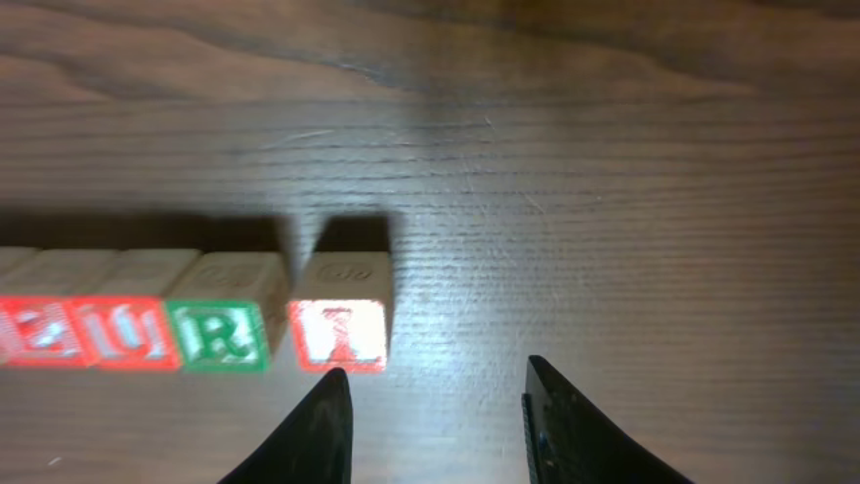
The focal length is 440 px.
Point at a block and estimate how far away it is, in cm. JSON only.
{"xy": [229, 296], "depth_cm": 13.7}
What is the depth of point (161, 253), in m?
0.158
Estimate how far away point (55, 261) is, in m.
0.154
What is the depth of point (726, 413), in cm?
19.5
